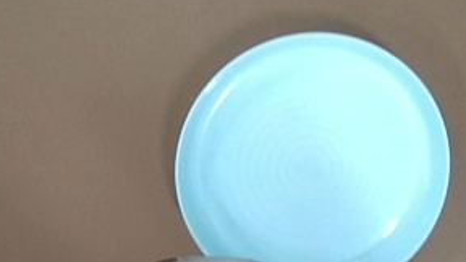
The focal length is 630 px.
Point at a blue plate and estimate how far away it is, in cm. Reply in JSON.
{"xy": [313, 156], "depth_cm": 43.5}
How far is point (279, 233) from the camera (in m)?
0.45
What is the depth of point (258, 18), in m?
0.41
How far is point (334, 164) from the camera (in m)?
0.44
